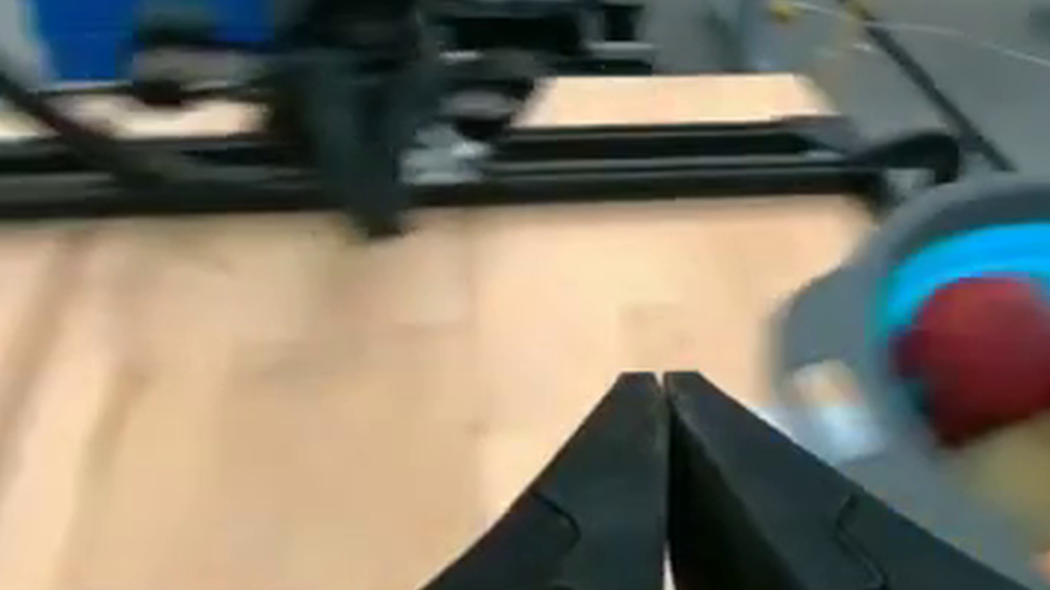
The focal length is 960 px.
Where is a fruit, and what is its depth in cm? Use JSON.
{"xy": [986, 343], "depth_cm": 27.3}
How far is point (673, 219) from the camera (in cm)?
68.3
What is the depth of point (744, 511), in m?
0.07
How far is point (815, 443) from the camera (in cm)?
23.7
